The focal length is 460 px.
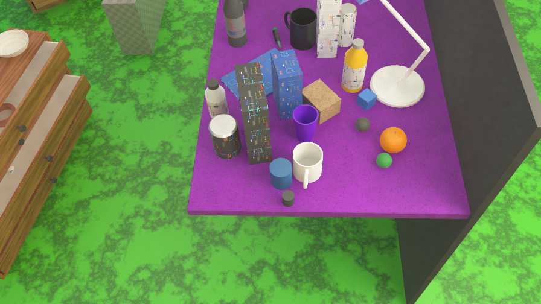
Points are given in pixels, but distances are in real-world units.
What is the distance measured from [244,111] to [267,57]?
0.44m

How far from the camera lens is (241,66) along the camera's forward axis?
1120 mm

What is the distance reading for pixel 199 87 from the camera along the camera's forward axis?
8.004 feet

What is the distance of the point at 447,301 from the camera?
1.78 m

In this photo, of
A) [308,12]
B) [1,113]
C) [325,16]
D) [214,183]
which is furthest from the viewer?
[1,113]

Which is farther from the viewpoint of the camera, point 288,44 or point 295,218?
point 295,218

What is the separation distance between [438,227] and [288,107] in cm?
57.7

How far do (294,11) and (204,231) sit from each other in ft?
3.34

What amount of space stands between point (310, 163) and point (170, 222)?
3.269ft

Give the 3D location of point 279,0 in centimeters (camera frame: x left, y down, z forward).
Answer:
(-3.2, -52.1, 159.6)

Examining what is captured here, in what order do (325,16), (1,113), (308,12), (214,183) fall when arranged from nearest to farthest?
1. (214,183)
2. (325,16)
3. (308,12)
4. (1,113)

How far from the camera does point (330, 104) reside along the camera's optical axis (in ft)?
4.13

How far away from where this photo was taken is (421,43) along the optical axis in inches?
45.83

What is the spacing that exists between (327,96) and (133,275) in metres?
1.15

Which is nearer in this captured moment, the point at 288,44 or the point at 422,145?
the point at 422,145

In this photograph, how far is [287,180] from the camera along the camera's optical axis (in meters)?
1.16

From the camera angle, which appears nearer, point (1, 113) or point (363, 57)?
point (363, 57)

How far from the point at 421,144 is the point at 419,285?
0.59 metres

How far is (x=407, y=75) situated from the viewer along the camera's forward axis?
50.35 inches

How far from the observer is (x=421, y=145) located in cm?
124.3

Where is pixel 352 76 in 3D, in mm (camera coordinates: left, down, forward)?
(-230, -210, 1299)

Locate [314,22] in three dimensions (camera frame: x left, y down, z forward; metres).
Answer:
(-0.132, -0.386, 1.387)

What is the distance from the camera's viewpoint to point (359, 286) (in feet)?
5.99
